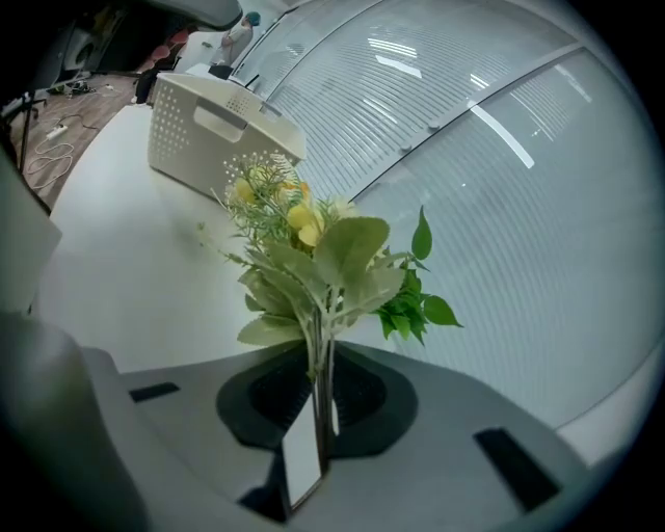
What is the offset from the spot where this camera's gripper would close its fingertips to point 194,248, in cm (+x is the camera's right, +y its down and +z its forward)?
(-16.8, -7.2, 6.4)

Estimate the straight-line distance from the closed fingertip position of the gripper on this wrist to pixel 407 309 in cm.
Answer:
18.6

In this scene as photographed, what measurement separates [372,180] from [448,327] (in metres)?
0.475

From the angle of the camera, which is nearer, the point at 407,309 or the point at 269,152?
the point at 269,152

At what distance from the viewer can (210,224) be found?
0.201m

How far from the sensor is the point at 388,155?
0.403m

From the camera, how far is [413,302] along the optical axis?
233mm

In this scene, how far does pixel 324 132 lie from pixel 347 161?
20.1cm

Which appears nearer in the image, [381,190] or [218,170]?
[218,170]

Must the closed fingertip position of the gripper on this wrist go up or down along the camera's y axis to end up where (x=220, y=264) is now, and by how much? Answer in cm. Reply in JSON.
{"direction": "up", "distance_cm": 5.1}

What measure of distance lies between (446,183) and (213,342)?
0.561 m

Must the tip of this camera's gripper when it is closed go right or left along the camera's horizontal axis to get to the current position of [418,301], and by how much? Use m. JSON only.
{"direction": "right", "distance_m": 0.158}

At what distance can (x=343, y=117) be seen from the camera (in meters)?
0.473

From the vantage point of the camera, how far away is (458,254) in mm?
328

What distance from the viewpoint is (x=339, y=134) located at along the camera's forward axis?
19.31 inches

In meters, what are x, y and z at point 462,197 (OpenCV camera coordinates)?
(0.343, -0.166, 0.307)

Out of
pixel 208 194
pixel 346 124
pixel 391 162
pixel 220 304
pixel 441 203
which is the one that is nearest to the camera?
pixel 220 304

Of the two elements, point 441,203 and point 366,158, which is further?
point 366,158

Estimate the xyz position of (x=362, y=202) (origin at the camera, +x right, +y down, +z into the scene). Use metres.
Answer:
(0.109, -0.194, 0.471)

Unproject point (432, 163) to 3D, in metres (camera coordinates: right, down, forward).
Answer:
(0.287, -0.272, 0.338)

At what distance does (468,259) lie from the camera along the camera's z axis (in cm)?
31.5

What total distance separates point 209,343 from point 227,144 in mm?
242

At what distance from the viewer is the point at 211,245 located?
7.49 inches

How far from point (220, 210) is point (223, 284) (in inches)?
5.13

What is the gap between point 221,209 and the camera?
227 millimetres

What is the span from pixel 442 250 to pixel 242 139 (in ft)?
1.529

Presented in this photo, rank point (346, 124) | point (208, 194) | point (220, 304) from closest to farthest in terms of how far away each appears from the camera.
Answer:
point (220, 304) → point (208, 194) → point (346, 124)
